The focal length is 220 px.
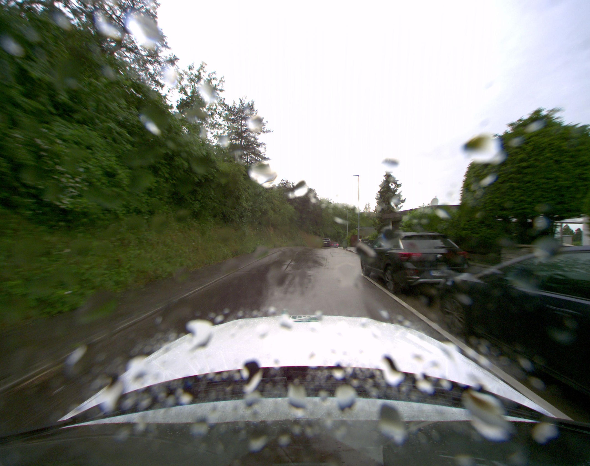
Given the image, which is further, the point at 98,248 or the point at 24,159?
the point at 98,248

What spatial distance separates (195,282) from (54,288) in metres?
2.95

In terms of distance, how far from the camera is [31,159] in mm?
4577

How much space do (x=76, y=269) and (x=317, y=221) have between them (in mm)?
66616

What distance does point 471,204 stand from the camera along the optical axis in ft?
22.7

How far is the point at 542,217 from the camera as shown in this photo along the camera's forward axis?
6725 mm

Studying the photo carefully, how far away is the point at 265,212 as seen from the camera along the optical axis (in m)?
25.7

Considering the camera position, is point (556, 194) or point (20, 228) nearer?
point (20, 228)

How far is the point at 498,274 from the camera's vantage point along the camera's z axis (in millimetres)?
2541

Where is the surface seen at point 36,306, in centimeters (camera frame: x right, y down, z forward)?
(-459, 128, 385)

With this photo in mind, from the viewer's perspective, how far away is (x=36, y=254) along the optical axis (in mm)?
4018

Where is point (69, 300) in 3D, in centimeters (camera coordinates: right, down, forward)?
(-438, 130, 421)

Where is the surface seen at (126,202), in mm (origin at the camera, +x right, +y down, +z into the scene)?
(-5131, -858, 6565)

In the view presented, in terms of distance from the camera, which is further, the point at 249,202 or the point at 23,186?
the point at 249,202

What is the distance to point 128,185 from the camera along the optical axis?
6624mm

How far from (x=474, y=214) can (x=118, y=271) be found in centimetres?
1031

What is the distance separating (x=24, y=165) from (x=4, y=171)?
0.30 m

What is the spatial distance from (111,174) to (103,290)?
3.43 m

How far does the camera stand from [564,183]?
543 cm

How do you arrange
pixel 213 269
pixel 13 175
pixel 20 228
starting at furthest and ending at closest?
pixel 213 269, pixel 13 175, pixel 20 228

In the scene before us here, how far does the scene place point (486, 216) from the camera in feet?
21.8

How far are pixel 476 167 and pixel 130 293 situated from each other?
1061 centimetres

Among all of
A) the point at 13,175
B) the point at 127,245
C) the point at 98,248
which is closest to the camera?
the point at 13,175
